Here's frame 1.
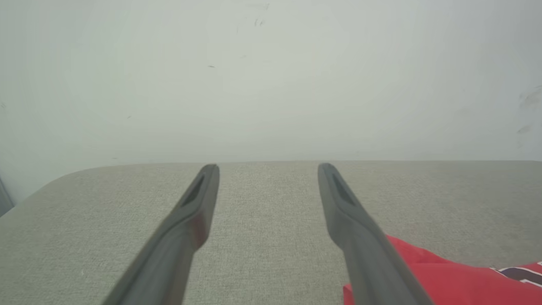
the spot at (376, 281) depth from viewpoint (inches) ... 2.3
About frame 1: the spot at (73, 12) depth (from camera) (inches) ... 20.4
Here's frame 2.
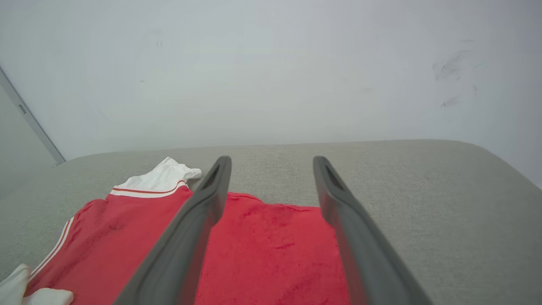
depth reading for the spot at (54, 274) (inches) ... 9.8
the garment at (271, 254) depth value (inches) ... 9.2
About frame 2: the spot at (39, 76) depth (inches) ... 27.8
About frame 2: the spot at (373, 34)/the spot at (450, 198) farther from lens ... spot at (373, 34)
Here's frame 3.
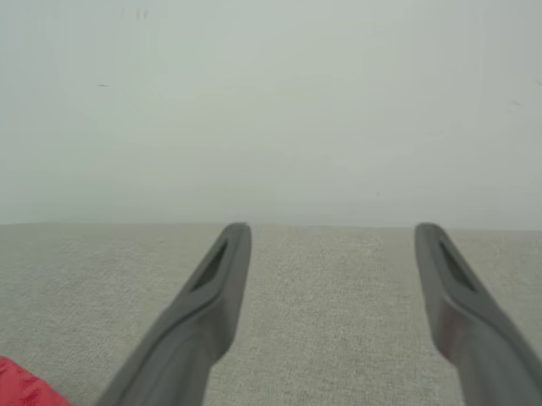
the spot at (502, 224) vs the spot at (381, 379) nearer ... spot at (381, 379)
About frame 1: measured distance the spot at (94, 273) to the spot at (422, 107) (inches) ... 28.4
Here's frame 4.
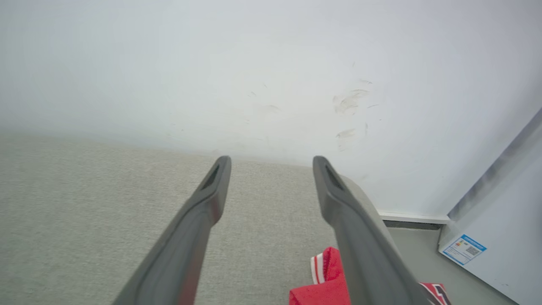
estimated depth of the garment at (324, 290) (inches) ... 8.4
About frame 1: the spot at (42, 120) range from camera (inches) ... 24.2
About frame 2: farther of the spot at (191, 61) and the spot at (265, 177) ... spot at (191, 61)
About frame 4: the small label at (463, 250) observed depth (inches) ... 26.2
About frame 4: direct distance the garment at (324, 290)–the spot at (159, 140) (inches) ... 21.3
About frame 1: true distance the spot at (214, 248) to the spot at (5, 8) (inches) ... 27.1
